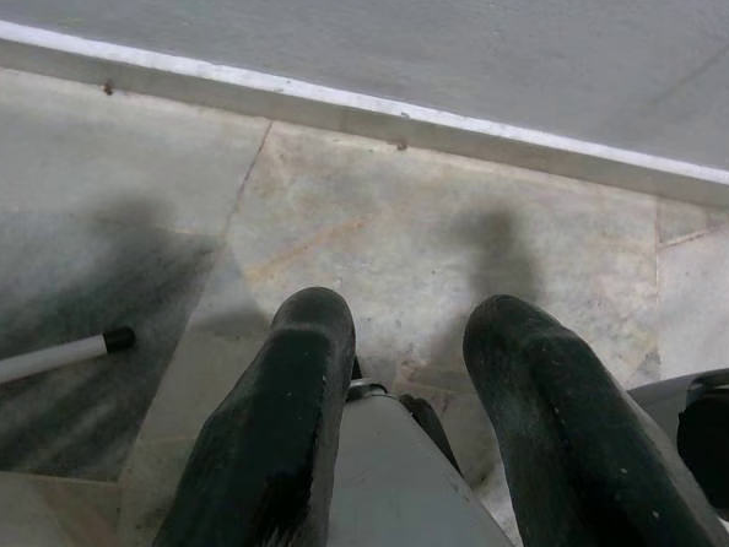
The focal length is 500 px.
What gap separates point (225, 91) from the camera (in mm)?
610

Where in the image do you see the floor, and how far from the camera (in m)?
(469, 237), 0.684 m

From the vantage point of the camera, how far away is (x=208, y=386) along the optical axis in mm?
632

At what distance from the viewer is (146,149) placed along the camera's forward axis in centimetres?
65.4

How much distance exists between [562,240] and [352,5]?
1.428 feet

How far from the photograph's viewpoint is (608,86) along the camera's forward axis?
0.489 meters

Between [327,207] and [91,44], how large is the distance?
1.071 ft

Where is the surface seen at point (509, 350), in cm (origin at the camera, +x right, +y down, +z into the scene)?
(2.4, 1.3, 8.2)

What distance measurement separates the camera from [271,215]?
660 millimetres

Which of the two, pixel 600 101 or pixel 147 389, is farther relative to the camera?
pixel 147 389

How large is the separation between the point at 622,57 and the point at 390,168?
31.3 cm

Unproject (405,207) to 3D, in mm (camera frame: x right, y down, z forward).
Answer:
(55, -89, 678)

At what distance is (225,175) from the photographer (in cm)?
65.9

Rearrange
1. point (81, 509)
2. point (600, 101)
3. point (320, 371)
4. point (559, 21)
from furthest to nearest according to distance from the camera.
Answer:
point (81, 509)
point (600, 101)
point (559, 21)
point (320, 371)

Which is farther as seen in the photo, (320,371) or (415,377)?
(415,377)

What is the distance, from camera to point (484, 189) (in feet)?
2.267

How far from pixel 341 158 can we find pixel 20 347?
0.463 m

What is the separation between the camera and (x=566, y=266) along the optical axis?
0.696 metres
